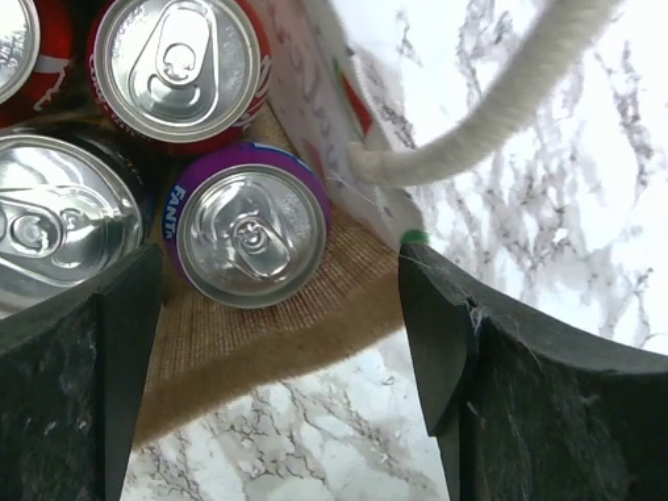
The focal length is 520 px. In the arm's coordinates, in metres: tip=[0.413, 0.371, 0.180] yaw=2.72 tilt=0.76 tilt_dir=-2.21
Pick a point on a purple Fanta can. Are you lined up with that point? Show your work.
Purple Fanta can: at (250, 233)
Spot straight below the gripper: (262, 224)
Error right in the picture ≈ -0.005 m
Error up in the picture ≈ -0.003 m
Picture right, in the arm's axes = (cos(yaw), sin(yaw)) = (cos(2.72), sin(2.72)) = (-0.912, 0.409)
Picture up, in the arm's axes = (-sin(yaw), cos(yaw)) = (-0.409, -0.912)
Move = error right × picture right + error up × picture up = -0.005 × (-0.912, 0.409) + (-0.003) × (-0.409, -0.912) = (0.006, 0.001) m
Target = tip + move = (0.413, 0.371) + (0.006, 0.001) = (0.419, 0.372) m
Distance to move = √(0.006² + 0.001²) = 0.006 m
Lined up (within 0.02 m)? 0.006 < 0.02, so yes
